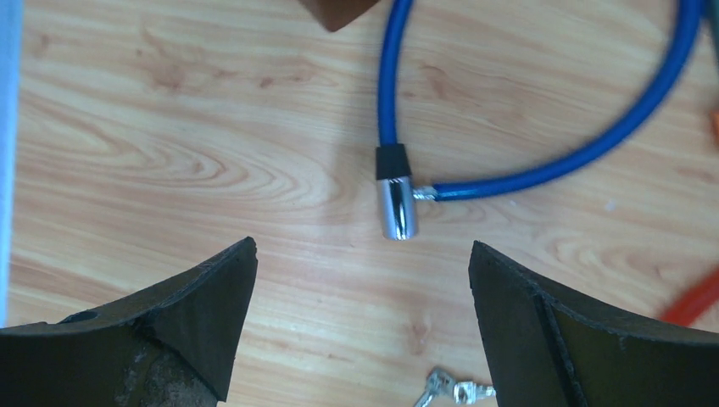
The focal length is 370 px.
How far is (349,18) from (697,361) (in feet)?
0.796

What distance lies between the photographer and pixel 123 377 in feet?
0.216

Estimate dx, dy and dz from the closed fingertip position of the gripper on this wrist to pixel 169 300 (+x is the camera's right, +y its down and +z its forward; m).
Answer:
(-0.044, 0.004, -0.065)

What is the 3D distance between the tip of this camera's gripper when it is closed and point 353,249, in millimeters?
115

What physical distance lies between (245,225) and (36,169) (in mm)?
165

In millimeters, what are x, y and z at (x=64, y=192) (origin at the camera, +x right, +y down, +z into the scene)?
(-228, -11, 273)

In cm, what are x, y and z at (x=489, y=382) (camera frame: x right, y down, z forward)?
(9.2, 13.1, 27.2)

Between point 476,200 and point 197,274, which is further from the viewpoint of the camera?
point 476,200

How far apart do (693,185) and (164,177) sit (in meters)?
0.365

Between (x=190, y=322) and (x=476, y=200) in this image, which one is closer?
(x=190, y=322)

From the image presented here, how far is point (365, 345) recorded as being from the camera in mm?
275

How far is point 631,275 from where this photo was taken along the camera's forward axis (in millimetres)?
252

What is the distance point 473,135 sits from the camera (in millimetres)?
245

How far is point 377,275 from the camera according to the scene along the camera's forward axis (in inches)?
10.45

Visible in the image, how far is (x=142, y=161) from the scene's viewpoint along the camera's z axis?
0.870 ft

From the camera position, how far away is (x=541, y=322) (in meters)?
0.089

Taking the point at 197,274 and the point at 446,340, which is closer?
the point at 197,274

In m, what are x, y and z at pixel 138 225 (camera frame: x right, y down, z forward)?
(-0.171, 0.014, 0.273)

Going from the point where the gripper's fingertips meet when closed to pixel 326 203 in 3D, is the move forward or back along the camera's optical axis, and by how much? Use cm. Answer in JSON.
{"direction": "forward", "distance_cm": 11.0}

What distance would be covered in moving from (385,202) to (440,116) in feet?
0.227

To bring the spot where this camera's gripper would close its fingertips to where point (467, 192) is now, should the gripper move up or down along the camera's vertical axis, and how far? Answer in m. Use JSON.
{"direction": "up", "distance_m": 0.027}

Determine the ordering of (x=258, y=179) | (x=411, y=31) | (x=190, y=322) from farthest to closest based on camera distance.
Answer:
(x=258, y=179) > (x=411, y=31) > (x=190, y=322)

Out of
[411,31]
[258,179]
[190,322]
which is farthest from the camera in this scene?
[258,179]

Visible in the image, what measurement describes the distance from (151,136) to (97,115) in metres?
0.042

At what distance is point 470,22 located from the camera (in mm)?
235

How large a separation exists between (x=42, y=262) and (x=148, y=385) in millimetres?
297

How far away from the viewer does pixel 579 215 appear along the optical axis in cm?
24.8
